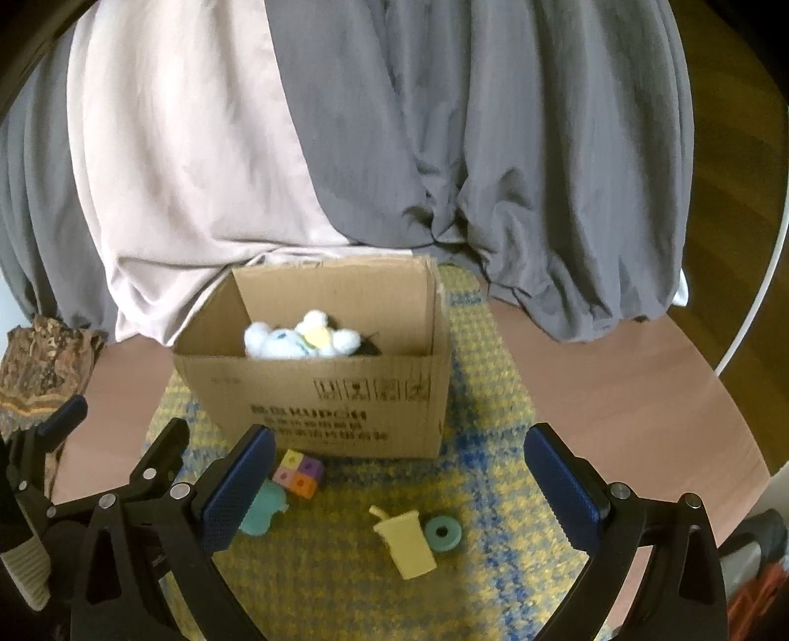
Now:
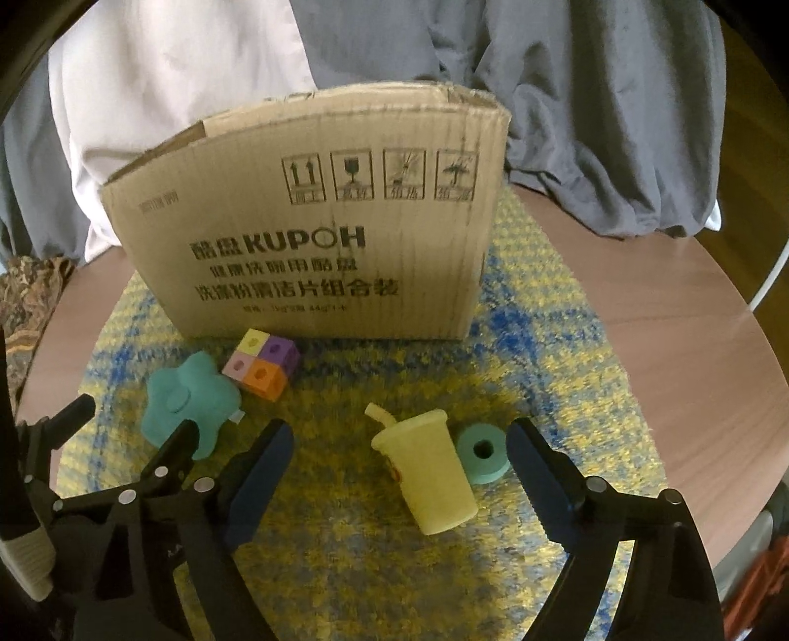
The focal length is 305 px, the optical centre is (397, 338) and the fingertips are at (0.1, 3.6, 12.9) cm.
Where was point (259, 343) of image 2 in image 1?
[297, 461]
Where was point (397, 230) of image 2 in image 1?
[385, 413]
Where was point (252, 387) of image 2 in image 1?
[294, 490]
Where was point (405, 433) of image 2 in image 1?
[393, 524]
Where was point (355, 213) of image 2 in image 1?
[360, 405]
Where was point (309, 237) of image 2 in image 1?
[332, 413]
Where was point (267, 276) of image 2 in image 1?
[304, 427]
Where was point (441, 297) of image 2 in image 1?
[416, 440]
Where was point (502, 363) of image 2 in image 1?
[460, 474]
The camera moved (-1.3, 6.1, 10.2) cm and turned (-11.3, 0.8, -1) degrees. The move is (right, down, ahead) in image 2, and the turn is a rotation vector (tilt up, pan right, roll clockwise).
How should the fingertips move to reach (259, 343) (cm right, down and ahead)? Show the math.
In image 1: (297, 461)
Lens distortion: too large to triangulate
Depth ~ 19.1 cm
Right of the camera ~ -9.3 cm
Down from the camera ~ 0.3 cm
From the fingertips = (right, down, depth) - fingertips = (-9.3, 0.3, 19.1) - (0.1, 3.6, 12.9) = (-9.4, -3.3, 6.2) cm
Between the fingers? no
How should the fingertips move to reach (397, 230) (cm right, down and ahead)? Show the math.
In image 1: (385, 413)
Lens distortion: small
With the camera's turn undone = (385, 413) rotated by (11.3, -0.8, 1) degrees = (380, 351)
Parallax in y = 351 - 230 = 121 px
Pixels from centre = 351 - 338 = 13 px
Depth = (focal length * move down - pixels from centre * move ahead) / parallax = (305 * 6.1 - 13 * 10.2) / 121 = (1860.5 - 132.6) / 121 = 1727.9 / 121 = 14.3 cm
Right of the camera ~ 0.0 cm
Down from the camera ~ -5.3 cm
From the fingertips = (right, down, depth) - fingertips = (0.0, -5.3, 14.3) - (0.1, 3.6, 12.9) = (-0.1, -8.9, 1.4) cm
Between the fingers? no
